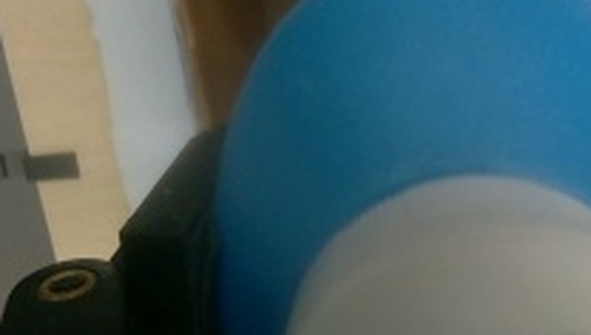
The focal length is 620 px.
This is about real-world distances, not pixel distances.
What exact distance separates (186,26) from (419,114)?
0.227 metres

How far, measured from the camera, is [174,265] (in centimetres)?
7.7

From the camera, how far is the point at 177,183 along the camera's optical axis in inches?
3.53

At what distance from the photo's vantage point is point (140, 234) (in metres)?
0.078

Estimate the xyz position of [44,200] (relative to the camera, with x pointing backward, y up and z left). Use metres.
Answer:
(-0.523, -0.025, 0.201)

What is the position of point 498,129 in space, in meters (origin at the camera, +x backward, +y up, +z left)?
(-0.070, 0.004, -0.024)

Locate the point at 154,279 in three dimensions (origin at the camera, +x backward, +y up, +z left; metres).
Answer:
(-0.078, -0.013, 0.017)

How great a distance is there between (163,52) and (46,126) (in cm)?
11.9

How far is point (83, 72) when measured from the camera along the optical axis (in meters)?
0.487

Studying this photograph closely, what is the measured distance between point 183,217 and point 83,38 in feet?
1.436

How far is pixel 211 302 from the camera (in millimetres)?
83

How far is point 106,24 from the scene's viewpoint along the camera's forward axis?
46.7 centimetres

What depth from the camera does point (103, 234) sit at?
0.514 metres

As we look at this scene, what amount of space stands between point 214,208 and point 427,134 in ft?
0.103

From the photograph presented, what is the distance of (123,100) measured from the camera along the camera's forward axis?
18.85 inches

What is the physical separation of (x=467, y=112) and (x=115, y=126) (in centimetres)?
44.6

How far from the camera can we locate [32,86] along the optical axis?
500mm
